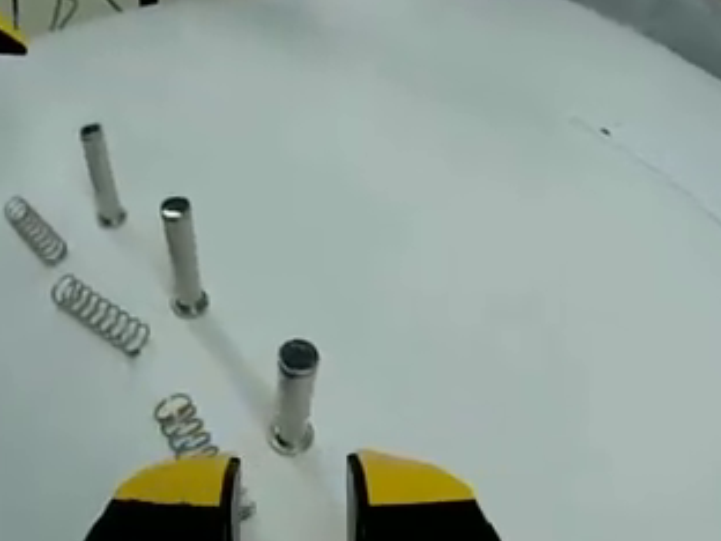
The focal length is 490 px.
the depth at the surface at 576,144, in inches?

It's about 15.0 in away.

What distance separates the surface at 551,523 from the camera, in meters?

About 0.162 m from the camera.

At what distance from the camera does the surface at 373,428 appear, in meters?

Approximately 0.183 m.

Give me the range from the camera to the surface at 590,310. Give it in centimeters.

Roughly 24.6 cm.

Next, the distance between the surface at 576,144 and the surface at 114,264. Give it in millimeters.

362 mm

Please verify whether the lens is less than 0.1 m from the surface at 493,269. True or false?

False

